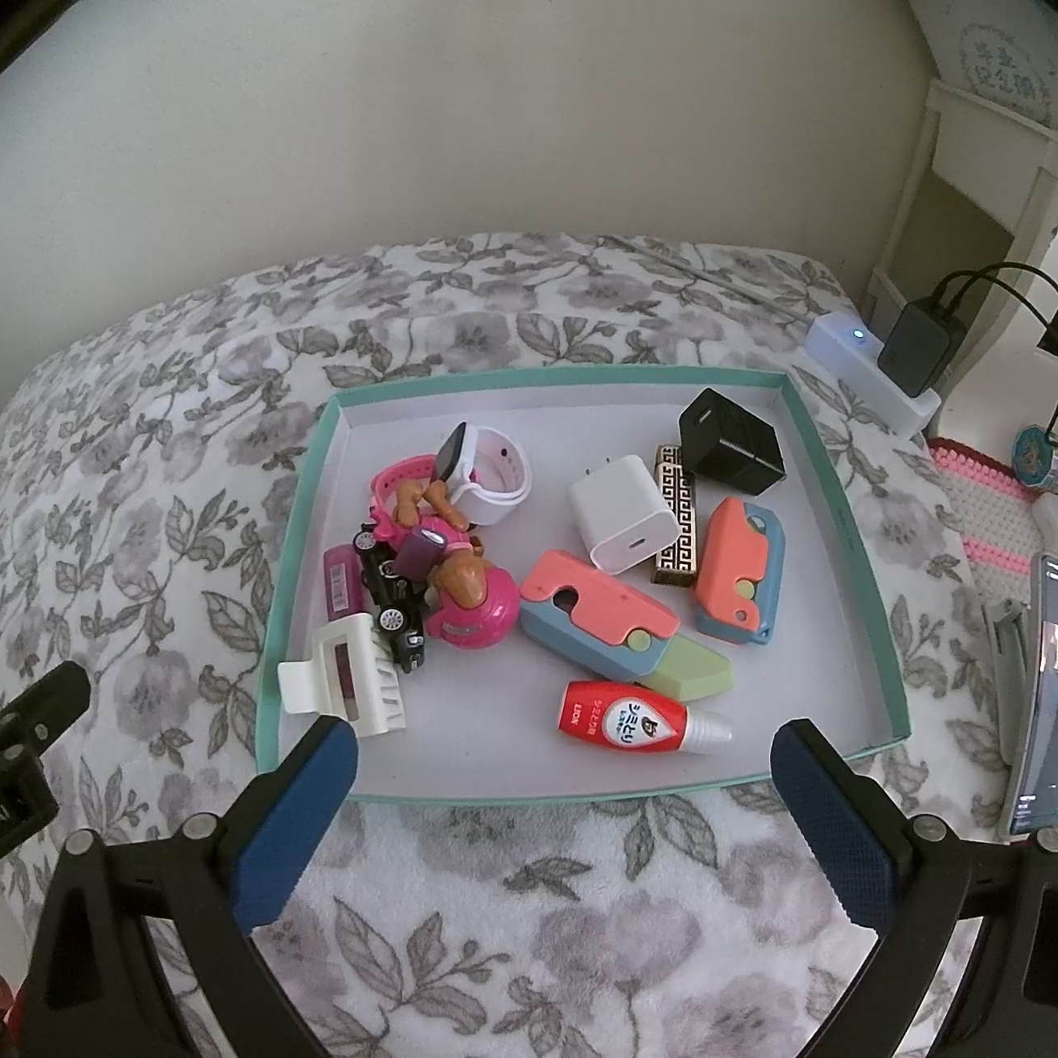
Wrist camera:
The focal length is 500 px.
Q: Would the white charger block at [625, 523] go between two walls 3 in apart?
A: yes
Q: camera to the black plug adapter at [924, 339] distance pls
[inches]
A: 9.6
Q: Q: distance between the red-white tube at [630, 718] and the black plug adapter at [924, 339]? [inches]
A: 12.2
Q: Please tell me the depth of the red-white tube at [630, 718] as seen from the camera. [inches]
A: 7.7
